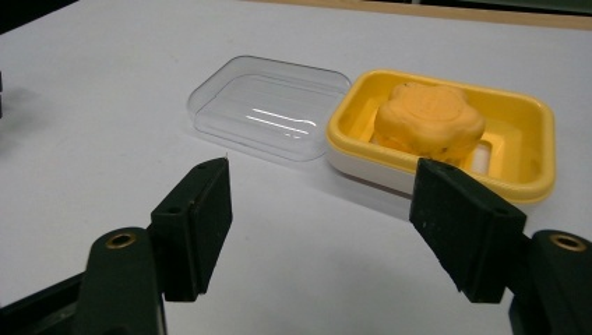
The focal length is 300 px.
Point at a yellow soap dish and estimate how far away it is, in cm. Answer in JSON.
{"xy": [527, 140], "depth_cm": 19.8}
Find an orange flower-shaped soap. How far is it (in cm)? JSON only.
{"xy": [427, 119], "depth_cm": 18.0}
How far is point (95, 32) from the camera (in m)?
0.430
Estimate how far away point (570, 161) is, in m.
0.208
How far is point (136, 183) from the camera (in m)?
0.230
